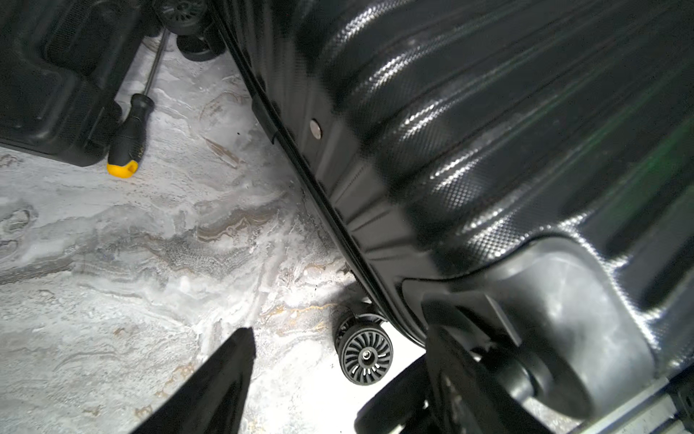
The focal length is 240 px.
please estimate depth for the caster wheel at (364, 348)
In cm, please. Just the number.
23.9

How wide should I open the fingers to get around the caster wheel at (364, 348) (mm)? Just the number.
55

